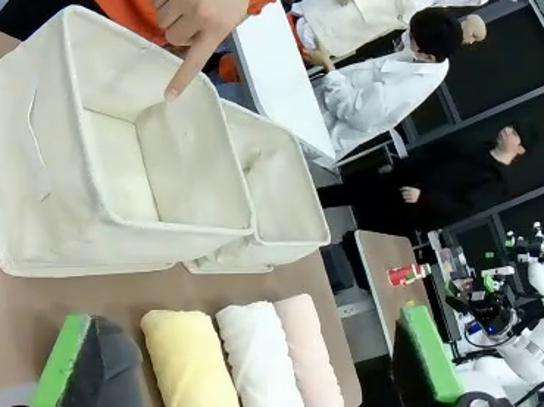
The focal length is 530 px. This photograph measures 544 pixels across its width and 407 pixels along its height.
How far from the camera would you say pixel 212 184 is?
0.665 meters

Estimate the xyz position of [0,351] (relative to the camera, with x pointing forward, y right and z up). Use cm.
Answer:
(40.3, -22.9, -13.0)

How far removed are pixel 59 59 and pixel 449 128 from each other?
4381 mm

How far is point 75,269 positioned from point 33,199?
0.113 metres

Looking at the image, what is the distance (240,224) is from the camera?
0.643 meters

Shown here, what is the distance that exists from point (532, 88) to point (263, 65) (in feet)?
11.777

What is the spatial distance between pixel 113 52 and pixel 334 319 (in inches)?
31.95

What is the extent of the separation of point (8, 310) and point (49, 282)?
64 mm

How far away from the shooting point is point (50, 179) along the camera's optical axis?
1.369 feet

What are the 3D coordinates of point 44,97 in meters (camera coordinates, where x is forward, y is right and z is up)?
(0.430, -0.198, 0.092)

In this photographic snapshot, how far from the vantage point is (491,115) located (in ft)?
14.035

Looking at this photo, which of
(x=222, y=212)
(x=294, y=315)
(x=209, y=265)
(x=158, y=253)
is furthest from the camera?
(x=294, y=315)

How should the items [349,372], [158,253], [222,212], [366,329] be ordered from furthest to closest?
[366,329], [349,372], [222,212], [158,253]

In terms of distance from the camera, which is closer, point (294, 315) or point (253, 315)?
point (253, 315)

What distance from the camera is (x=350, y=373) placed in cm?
113.7

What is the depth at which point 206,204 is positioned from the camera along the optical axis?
0.664 m

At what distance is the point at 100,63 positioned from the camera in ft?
1.812

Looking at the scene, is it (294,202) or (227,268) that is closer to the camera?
(227,268)

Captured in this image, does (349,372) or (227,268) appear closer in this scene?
(227,268)

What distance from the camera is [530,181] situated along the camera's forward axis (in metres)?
4.126

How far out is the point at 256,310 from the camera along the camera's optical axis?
27.73 inches

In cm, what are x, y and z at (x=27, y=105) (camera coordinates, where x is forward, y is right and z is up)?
(43.8, -21.9, 8.7)

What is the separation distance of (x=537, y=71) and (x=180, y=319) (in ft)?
14.579
